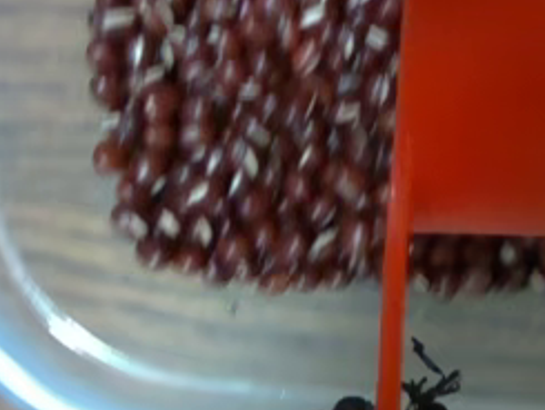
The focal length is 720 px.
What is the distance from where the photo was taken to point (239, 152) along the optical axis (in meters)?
0.137

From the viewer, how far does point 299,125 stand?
13.5cm

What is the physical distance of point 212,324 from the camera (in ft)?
0.607

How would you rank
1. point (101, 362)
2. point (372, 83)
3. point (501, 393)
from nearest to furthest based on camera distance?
point (372, 83) < point (501, 393) < point (101, 362)

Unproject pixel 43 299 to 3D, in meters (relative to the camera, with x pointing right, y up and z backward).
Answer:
(-0.055, -0.023, -0.193)

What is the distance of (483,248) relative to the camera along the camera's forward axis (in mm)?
135

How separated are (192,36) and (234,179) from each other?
0.088ft

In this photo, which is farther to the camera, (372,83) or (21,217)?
(21,217)

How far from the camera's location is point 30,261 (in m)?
0.191

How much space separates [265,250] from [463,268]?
38 mm

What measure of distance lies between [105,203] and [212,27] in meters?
0.067

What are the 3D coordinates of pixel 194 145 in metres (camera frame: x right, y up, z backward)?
(-0.014, 0.011, -0.137)

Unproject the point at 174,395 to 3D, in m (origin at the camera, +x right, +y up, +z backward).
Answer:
(-0.023, -0.048, -0.192)

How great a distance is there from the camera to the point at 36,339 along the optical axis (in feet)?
0.643

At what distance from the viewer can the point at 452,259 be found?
13.7 centimetres

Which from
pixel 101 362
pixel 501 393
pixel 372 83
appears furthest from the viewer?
pixel 101 362

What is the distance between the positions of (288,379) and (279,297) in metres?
0.022

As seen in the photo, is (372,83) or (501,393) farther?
(501,393)

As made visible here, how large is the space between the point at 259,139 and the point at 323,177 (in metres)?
0.014

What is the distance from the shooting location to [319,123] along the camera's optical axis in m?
0.134

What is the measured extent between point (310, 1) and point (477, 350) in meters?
0.094

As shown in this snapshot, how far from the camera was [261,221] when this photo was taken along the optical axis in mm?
139
